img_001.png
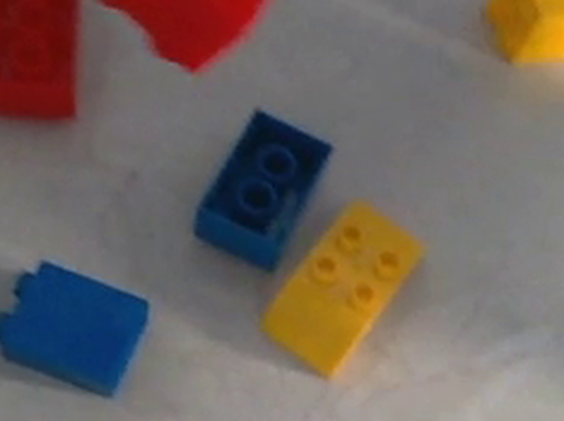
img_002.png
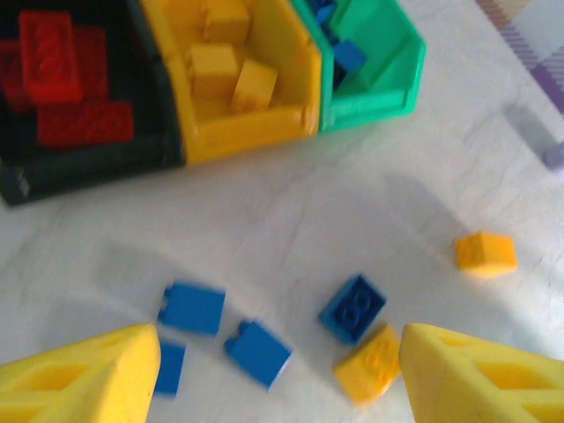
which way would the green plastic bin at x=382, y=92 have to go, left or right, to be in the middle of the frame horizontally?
left
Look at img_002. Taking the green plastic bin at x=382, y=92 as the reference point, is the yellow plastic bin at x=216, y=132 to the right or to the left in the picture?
left
